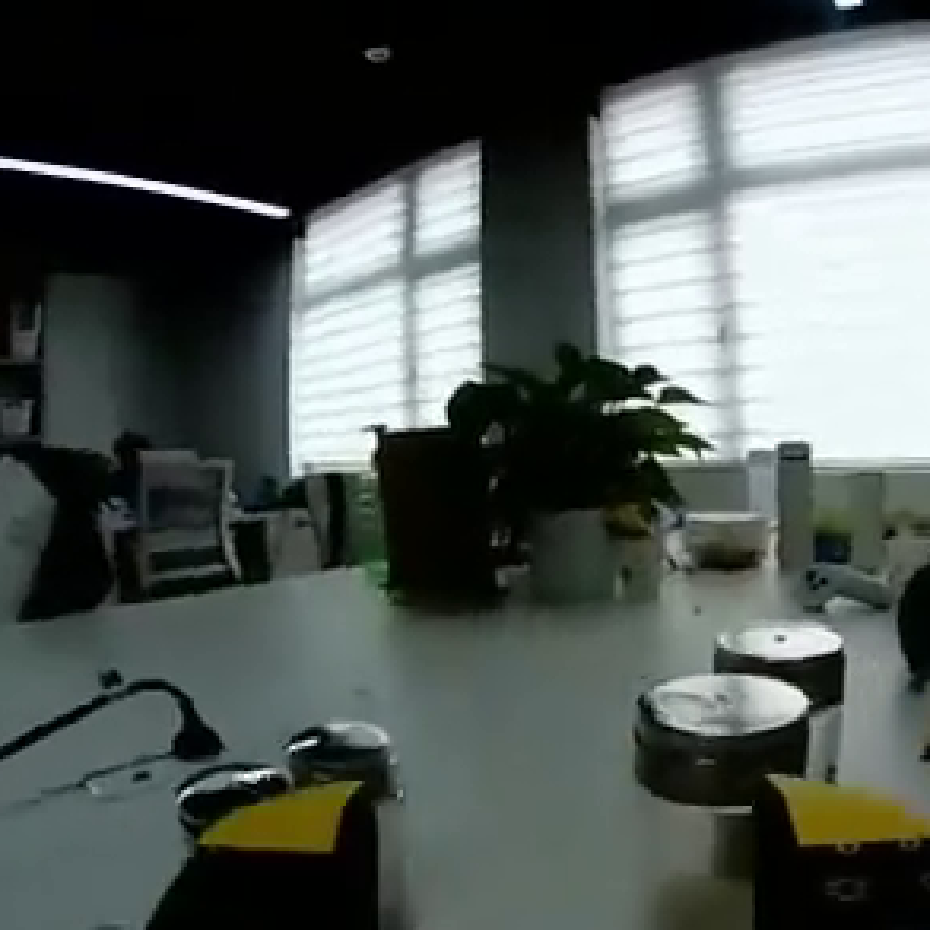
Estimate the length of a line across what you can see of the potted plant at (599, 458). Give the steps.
Physical size ≈ 30.8 cm
Edge pixels: (492, 508), (682, 420)
Apparent size = √((682 - 492)² + (508 - 420)²) = 209 px
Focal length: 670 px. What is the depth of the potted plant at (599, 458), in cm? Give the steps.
Distance from the camera = focal length × physical size / apparent size = 670 × 30.8 / 209 = 98.7 cm
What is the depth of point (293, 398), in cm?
418.8
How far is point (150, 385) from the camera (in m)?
4.469
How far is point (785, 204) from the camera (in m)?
2.376
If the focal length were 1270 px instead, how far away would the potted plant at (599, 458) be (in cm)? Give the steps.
Distance from the camera = focal length × physical size / apparent size = 1270 × 30.8 / 209 = 187.2 cm
